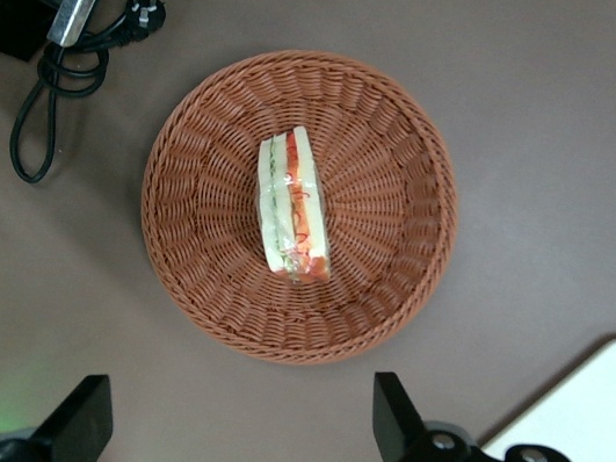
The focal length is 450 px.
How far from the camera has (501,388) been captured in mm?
492

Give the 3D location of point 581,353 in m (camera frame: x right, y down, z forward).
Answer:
(0.293, 0.131, 0.483)

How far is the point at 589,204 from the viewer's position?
0.462 m

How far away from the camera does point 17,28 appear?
0.402 m

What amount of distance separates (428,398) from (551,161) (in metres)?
0.282

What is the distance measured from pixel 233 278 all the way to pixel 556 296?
340mm

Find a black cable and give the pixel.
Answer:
(51, 96)

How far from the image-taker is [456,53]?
446mm

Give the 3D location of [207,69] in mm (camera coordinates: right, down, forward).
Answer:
(-103, -164, 455)

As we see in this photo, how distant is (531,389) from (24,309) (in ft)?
1.861

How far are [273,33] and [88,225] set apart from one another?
0.921 ft

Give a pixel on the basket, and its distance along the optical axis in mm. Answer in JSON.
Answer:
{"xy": [390, 144], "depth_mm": 443}

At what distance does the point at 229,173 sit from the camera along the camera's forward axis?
0.453 metres

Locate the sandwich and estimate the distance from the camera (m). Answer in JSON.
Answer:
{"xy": [294, 203], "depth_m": 0.374}

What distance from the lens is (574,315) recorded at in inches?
18.81

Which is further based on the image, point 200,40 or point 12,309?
point 12,309

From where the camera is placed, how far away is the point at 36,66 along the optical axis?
1.501 feet

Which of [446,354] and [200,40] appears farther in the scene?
[446,354]

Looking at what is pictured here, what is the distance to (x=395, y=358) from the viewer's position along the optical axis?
1.610 feet

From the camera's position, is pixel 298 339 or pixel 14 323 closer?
pixel 298 339
